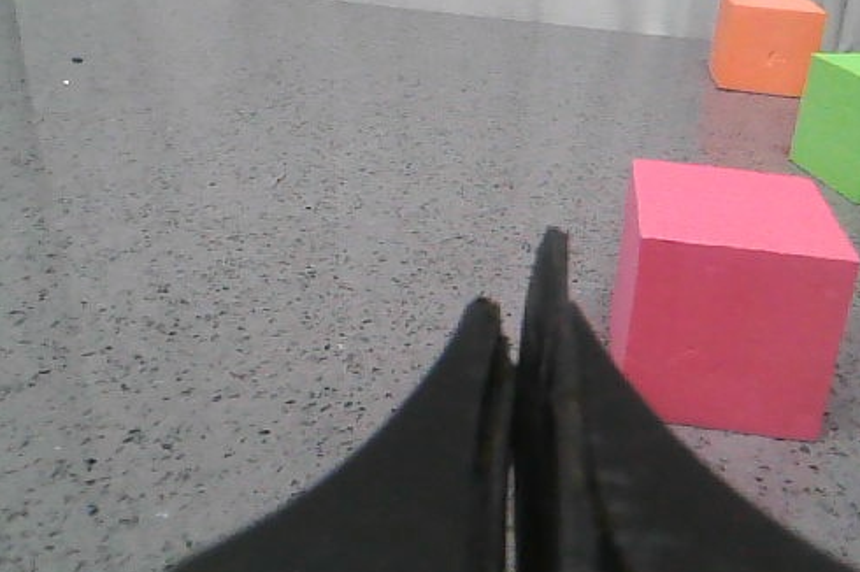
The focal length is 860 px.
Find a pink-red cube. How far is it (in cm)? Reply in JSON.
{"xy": [731, 293], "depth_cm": 24.0}
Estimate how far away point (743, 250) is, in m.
0.235
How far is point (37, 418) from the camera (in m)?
0.235
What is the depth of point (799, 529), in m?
0.222
